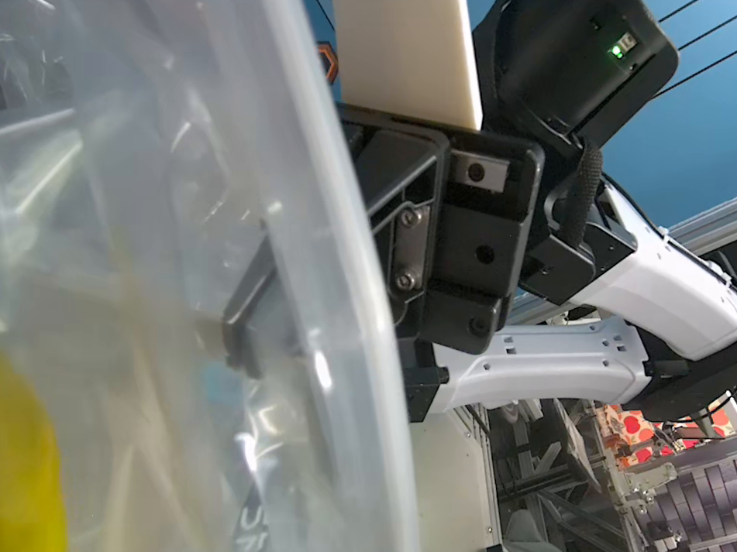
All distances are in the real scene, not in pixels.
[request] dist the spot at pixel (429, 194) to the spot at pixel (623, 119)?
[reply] around 0.132 m
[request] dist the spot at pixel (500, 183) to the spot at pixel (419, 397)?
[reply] around 0.252 m
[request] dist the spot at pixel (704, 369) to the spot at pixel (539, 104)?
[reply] around 0.293 m
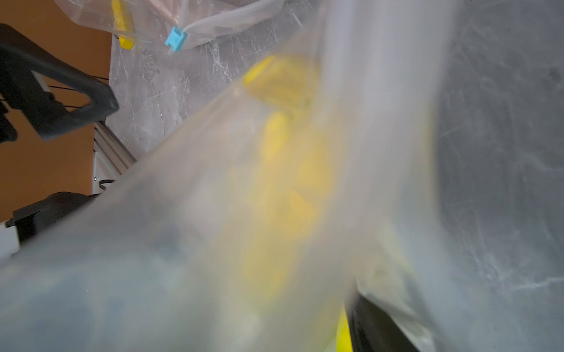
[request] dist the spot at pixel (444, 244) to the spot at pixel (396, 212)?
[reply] around 0.035 m
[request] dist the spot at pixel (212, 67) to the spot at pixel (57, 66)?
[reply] around 0.156 m
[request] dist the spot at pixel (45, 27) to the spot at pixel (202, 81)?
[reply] around 0.402 m
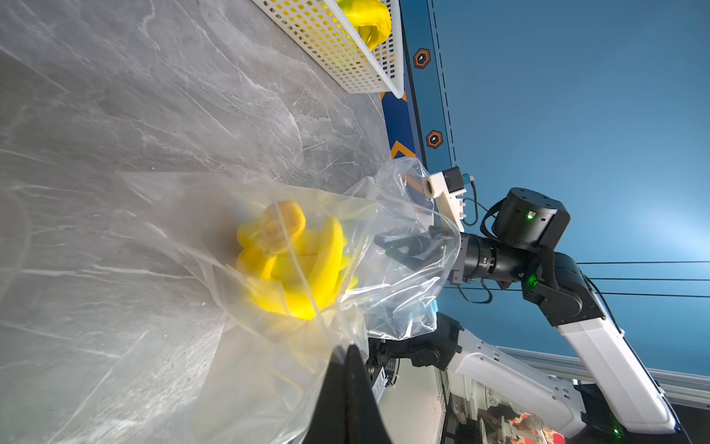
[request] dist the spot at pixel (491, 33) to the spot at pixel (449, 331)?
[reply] around 0.622 m
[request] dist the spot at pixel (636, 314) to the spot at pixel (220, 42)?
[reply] around 0.926 m
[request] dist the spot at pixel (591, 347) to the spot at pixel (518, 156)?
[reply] around 0.414 m
